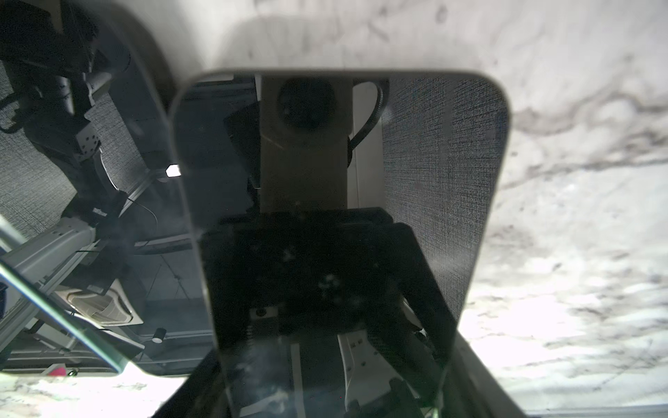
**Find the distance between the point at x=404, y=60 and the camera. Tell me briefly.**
From the lens, the point at x=404, y=60 is about 5 centimeters away.

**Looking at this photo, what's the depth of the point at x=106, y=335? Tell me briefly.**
Looking through the camera, the point at x=106, y=335 is about 10 centimeters away.

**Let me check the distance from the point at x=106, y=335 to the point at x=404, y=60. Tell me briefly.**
Straight-line distance, the point at x=106, y=335 to the point at x=404, y=60: 15 centimeters.

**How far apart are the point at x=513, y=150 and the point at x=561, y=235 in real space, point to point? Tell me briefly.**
The point at x=513, y=150 and the point at x=561, y=235 sit about 4 centimeters from each other.

